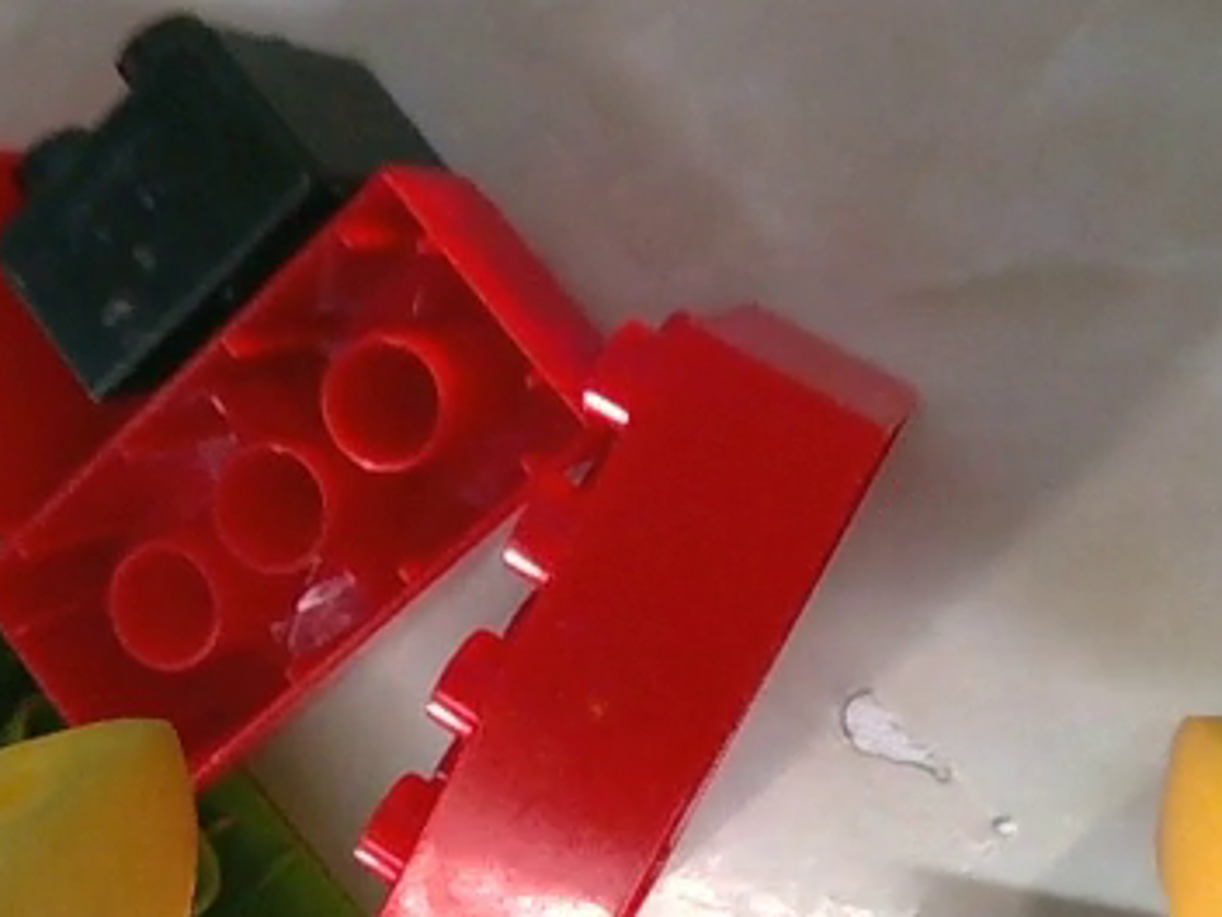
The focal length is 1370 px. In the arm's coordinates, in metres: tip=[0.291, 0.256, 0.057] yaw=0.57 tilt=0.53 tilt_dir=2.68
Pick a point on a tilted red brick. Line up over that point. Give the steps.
Tilted red brick: pixel (637, 727)
Going straight down, the gripper lands at: (740, 707)
Error right in the picture ≈ -0.009 m
Error up in the picture ≈ -0.003 m
Picture right, in the arm's axes = (cos(yaw), sin(yaw)) = (cos(0.57), sin(0.57)) = (0.842, 0.540)
Picture up, in the arm's axes = (-sin(yaw), cos(yaw)) = (-0.540, 0.842)
Move = error right × picture right + error up × picture up = -0.009 × (0.842, 0.540) + (-0.003) × (-0.540, 0.842) = (-0.006, -0.007) m
New position = tip + move = (0.291, 0.256) + (-0.006, -0.007) = (0.285, 0.249) m
Length of the move = √((-0.006)² + (-0.007)²) = 0.009 m
Lined up before moving (within 0.02 m)? 0.009 < 0.02, so yes
